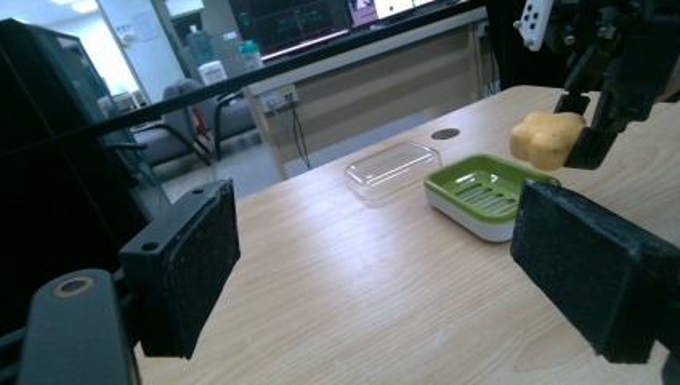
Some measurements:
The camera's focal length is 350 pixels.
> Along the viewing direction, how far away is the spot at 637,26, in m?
0.223 meters
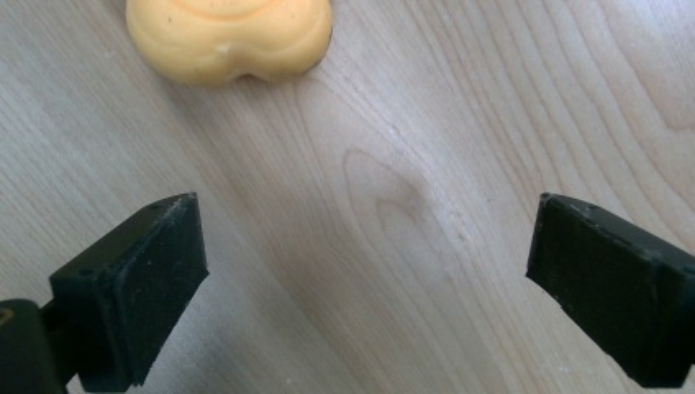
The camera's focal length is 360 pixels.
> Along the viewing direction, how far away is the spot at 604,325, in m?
0.070 meters
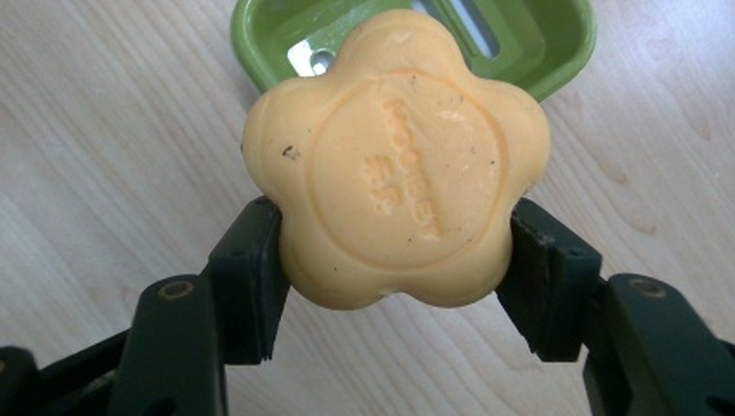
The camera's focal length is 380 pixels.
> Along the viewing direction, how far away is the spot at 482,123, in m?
0.056 meters
